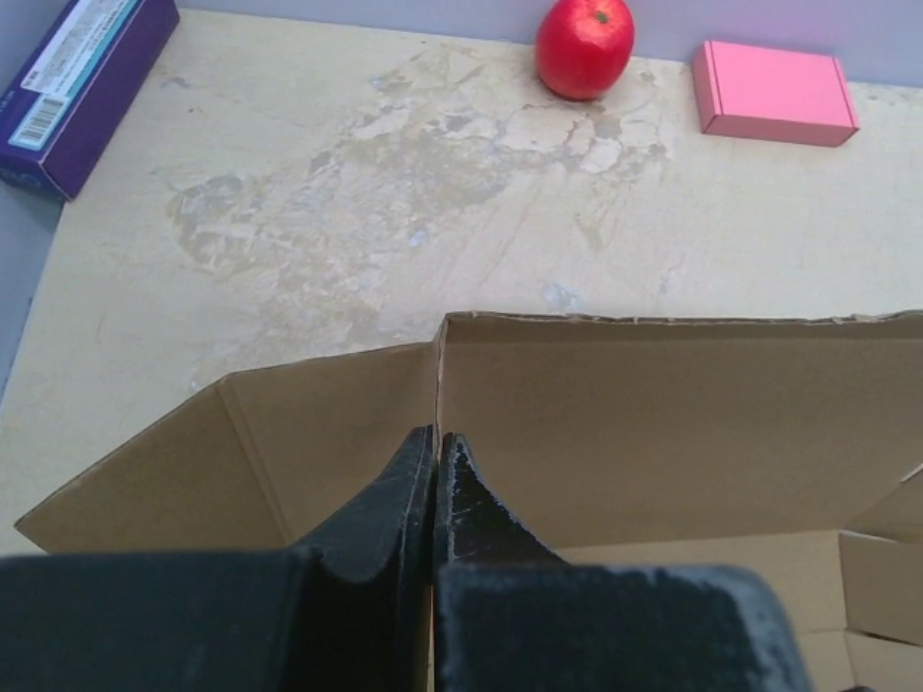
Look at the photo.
Does a leftward nudge carry the purple carton at (65, 104) away from the centre or toward the centre of the image?
away from the centre
In the picture, is moving to the purple carton at (65, 104) from the centre a move towards or away from the left edge?
towards
Say the paper box at (754, 92) is blown rightward. Does it drift toward the edge or the middle of the image?
the edge
Where would the paper box at (754, 92) land, top or bottom, once the image is given a quarter-turn clockwise?
bottom
